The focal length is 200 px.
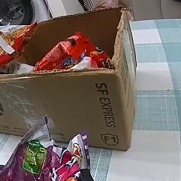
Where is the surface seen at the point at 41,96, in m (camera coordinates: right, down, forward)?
(-0.040, 0.005, 0.161)

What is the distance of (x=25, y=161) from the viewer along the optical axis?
102 mm

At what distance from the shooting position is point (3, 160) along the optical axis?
20.3 cm

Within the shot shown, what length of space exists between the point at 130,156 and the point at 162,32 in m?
0.284

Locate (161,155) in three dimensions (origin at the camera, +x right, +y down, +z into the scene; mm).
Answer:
(71, 57, 171)

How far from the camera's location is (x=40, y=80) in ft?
0.486

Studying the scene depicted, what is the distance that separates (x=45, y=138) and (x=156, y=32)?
34.0 cm

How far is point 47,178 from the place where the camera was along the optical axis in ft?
0.324

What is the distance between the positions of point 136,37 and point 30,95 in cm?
27.9

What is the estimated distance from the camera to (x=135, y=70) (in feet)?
0.791

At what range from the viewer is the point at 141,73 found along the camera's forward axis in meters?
0.277

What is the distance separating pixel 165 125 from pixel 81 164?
0.122 m

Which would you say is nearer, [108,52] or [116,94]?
[116,94]

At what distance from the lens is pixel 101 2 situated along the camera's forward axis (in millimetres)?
1587

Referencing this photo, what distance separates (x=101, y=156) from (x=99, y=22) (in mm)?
164

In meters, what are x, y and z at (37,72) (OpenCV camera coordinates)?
(-0.040, -0.014, 0.146)

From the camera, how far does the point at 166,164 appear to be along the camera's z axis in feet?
0.535

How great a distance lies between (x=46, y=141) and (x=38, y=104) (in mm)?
62

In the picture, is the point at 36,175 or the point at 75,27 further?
the point at 75,27

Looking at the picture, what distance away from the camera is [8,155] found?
0.207 metres

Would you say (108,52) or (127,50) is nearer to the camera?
(127,50)

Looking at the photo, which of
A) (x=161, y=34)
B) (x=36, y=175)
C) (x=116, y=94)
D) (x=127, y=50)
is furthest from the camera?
(x=161, y=34)

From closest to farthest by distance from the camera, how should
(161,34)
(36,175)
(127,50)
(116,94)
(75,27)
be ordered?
1. (36,175)
2. (116,94)
3. (127,50)
4. (75,27)
5. (161,34)
